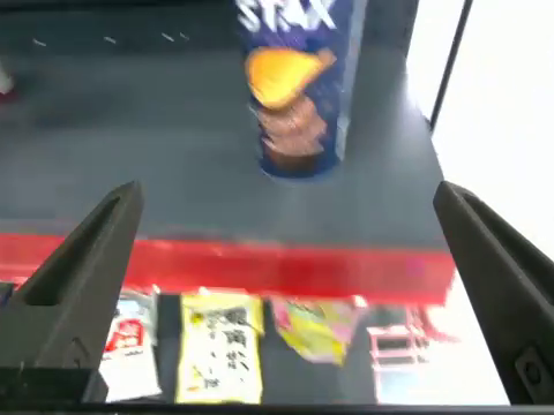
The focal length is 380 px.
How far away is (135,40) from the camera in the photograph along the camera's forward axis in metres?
0.420

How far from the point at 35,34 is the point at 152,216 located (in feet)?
1.089

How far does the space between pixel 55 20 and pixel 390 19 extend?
0.377m

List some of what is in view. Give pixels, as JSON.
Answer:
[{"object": "navy can", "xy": [300, 80]}]

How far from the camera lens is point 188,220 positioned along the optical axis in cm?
25.2

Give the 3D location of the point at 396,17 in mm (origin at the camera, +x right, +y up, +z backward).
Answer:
(132, 211, -426)

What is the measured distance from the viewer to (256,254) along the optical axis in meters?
0.247

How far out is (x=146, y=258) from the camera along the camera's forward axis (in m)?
0.252

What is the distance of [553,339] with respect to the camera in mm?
75

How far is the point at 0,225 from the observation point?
0.824ft

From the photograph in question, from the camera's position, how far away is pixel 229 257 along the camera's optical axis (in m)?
0.250

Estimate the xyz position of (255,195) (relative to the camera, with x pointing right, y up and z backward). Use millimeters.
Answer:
(-15, 8, -265)

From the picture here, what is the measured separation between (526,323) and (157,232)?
0.695 ft

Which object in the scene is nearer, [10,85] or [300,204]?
[300,204]

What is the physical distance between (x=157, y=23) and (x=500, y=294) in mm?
434

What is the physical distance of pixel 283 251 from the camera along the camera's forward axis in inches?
9.68

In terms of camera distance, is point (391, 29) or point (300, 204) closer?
point (300, 204)
